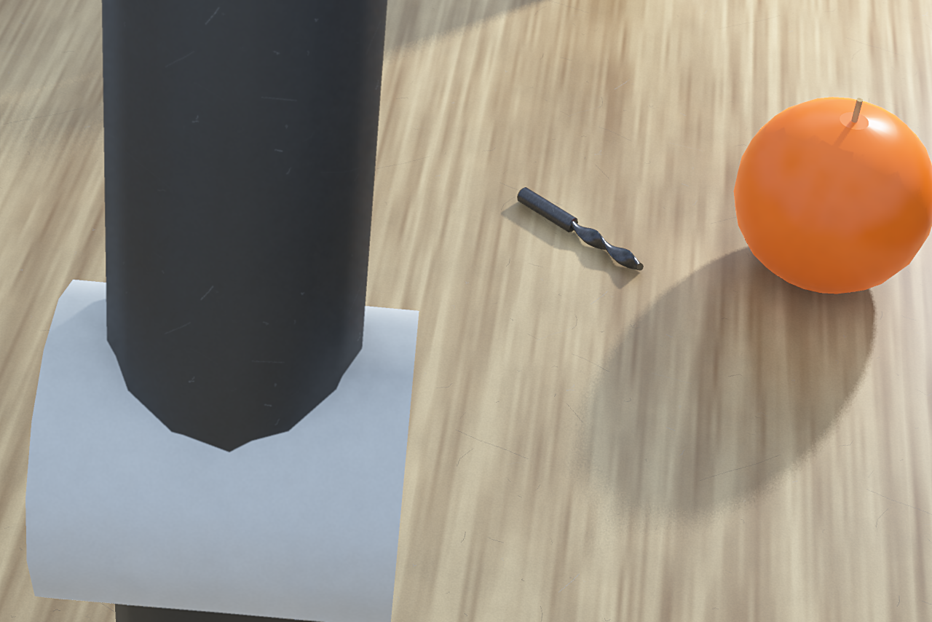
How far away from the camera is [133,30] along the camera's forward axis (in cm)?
40.2

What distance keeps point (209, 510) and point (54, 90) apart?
18.72 inches

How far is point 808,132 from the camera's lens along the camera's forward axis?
0.786 metres

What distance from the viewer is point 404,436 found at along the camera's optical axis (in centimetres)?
45.3

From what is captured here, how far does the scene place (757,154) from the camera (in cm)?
79.8

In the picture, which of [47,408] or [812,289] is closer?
[47,408]

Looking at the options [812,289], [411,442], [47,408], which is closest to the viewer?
[47,408]

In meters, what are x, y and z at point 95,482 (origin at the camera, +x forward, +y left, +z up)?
(0.450, 0.084, -0.039)

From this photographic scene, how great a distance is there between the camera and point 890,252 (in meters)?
0.785

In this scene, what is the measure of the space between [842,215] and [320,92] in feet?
1.338

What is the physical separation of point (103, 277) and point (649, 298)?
0.222m

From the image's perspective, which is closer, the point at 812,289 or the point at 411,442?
the point at 411,442

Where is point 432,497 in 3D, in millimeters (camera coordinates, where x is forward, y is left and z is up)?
(719, 12, -68)

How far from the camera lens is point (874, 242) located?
780mm

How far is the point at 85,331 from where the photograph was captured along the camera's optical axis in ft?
1.515

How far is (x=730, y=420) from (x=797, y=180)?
0.099 meters

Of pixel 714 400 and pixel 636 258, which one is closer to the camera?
pixel 714 400

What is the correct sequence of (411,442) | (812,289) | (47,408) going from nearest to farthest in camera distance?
(47,408)
(411,442)
(812,289)

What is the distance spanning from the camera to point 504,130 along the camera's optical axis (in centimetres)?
89.2

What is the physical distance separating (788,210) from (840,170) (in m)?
0.026

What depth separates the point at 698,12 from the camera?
0.980 m

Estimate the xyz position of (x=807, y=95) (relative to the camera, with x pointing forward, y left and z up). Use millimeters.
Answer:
(934, -161, 102)

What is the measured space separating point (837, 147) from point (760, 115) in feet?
0.469
